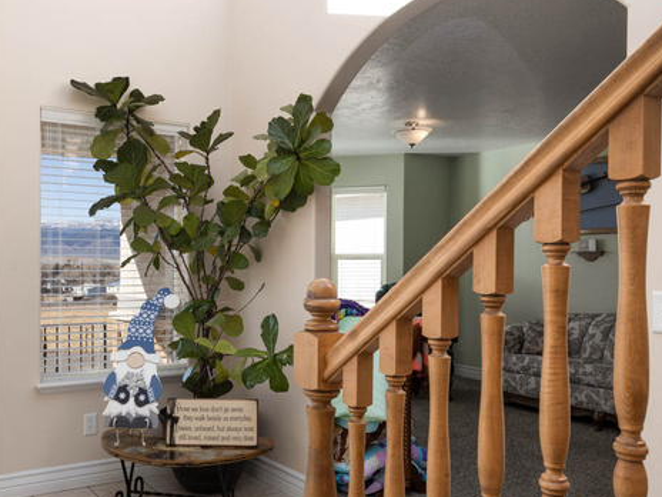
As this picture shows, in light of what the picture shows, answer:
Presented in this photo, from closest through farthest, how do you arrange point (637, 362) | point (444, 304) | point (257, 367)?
point (637, 362)
point (444, 304)
point (257, 367)

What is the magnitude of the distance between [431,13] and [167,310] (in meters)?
2.12

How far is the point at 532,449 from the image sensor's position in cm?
468

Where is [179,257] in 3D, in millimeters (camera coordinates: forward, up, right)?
(3802, -55, -884)

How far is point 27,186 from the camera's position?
3.34m

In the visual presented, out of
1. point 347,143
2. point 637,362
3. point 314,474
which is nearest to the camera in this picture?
point 637,362

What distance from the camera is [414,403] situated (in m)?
6.71

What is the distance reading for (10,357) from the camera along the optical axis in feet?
10.7

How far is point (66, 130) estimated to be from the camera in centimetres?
353

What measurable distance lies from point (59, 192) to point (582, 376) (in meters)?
4.37

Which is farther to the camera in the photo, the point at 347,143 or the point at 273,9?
the point at 347,143

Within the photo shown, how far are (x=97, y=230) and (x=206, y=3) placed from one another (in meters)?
1.50

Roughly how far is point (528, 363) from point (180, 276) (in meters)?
3.69

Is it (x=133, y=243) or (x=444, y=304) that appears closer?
(x=444, y=304)

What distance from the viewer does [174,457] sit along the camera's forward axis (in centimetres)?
306

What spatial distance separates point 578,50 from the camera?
14.5 feet

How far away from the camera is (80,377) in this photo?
3.53 metres

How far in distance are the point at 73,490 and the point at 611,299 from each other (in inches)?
207

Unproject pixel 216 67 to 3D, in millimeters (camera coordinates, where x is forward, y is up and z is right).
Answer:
(4013, 1069, -701)

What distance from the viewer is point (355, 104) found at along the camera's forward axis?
563cm

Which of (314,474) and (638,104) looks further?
(314,474)

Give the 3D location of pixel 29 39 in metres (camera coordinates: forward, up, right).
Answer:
(3.35, 1.08, -1.57)

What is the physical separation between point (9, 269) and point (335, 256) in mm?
5306
